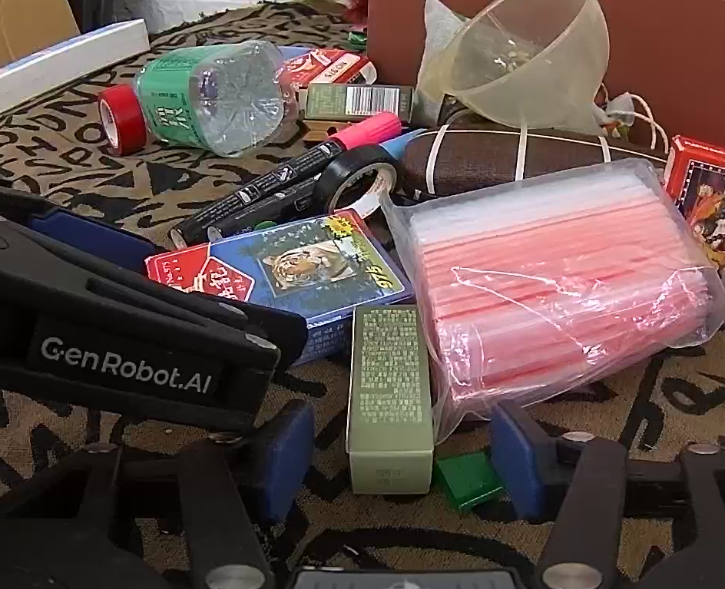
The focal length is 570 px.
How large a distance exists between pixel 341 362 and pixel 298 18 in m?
0.458

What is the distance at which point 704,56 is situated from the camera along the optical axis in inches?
10.19

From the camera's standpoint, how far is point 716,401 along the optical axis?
16.9 cm

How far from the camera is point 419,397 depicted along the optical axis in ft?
0.517

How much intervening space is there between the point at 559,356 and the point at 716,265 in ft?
0.346

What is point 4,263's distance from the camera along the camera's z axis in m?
0.080

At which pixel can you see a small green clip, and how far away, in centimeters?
(470, 480), 15.2 centimeters

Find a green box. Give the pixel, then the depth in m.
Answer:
[393, 392], 0.159 m

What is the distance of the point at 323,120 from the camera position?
31.8 centimetres

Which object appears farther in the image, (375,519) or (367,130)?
(367,130)

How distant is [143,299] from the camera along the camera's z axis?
4.29 inches

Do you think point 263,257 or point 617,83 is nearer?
point 263,257

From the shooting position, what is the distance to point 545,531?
0.466ft

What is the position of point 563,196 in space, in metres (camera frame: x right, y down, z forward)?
(0.073, -0.036, 0.200)

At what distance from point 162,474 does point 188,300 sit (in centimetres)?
4.8

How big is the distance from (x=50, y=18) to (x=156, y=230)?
1.657ft

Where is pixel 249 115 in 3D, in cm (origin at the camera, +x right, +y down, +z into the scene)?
(-6.1, -9.5, 29.3)

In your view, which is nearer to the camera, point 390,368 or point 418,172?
point 390,368

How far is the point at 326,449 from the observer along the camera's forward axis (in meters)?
0.168
